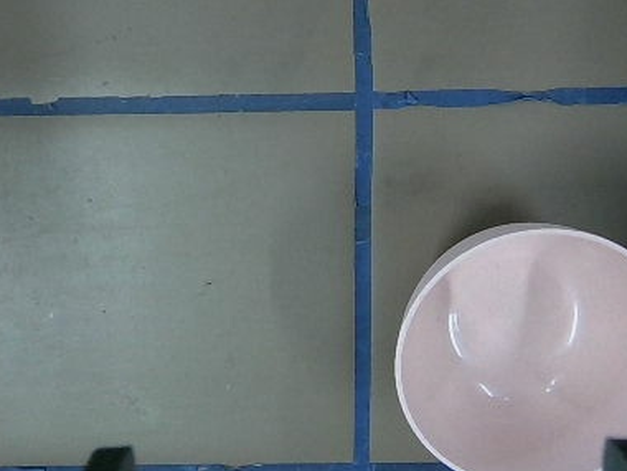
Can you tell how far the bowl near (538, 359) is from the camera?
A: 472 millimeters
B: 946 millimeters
A
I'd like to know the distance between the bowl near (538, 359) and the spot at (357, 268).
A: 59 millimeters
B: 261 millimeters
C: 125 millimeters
C
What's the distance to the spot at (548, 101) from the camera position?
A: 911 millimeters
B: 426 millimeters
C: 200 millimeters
B
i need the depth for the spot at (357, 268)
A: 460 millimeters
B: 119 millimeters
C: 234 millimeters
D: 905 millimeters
A
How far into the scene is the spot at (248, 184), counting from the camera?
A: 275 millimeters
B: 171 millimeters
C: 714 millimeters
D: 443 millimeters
D
